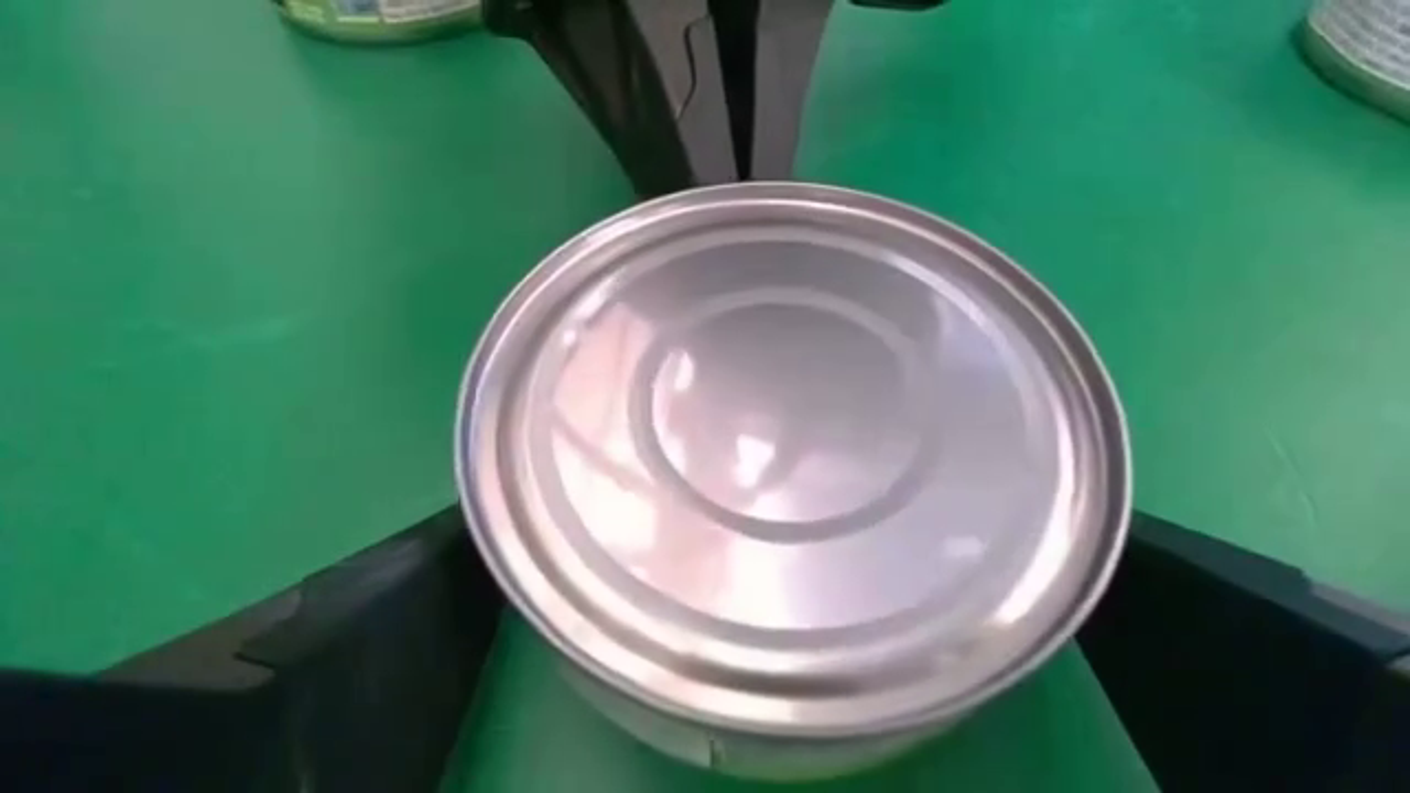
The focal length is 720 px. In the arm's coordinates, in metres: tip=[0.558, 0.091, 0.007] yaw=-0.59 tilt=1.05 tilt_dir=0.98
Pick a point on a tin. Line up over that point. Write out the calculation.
Tin: at (796, 461)
Where the gripper would land: (788, 520)
Gap right in the image ≈ -0.002 m
Gap up in the image ≈ -0.008 m, ignoring height (the point only appears above the landing spot because of the viewpoint)
Image right, in the arm's axes = (cos(yaw), sin(yaw)) = (cos(-0.59), sin(-0.59)) = (0.831, -0.556)
Image up, in the arm's axes = (-sin(yaw), cos(yaw)) = (0.556, 0.831)
Move = gap right * image right + gap up * image up = -0.002 * (0.831, -0.556) + (-0.008) * (0.556, 0.831) = (-0.006, -0.006) m
New position = tip + move = (0.558, 0.091) + (-0.006, -0.006) = (0.552, 0.085) m
Length of the move = sqrt((-0.006)^2 + (-0.006)^2) = 0.008 m
Lined up to begin with (within 0.02 m)? 0.008 < 0.02, so yes
